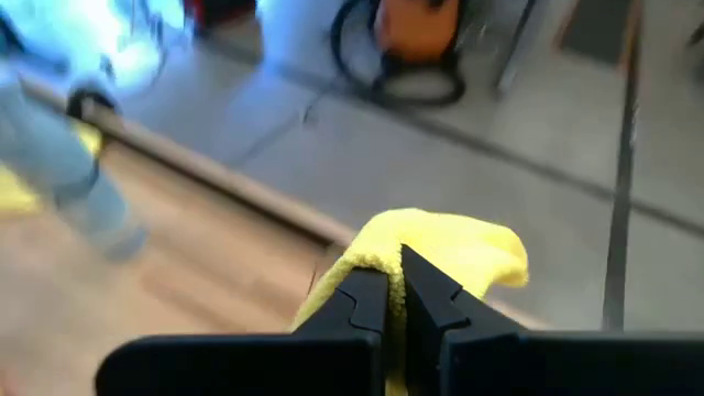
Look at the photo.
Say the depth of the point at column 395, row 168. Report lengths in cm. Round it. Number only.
172
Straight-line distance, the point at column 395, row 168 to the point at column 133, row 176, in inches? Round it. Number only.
52
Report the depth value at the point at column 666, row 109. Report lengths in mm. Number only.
2176
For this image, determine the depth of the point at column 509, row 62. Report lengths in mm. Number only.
2210
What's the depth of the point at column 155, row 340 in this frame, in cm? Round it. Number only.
4
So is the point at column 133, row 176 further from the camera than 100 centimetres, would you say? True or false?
False
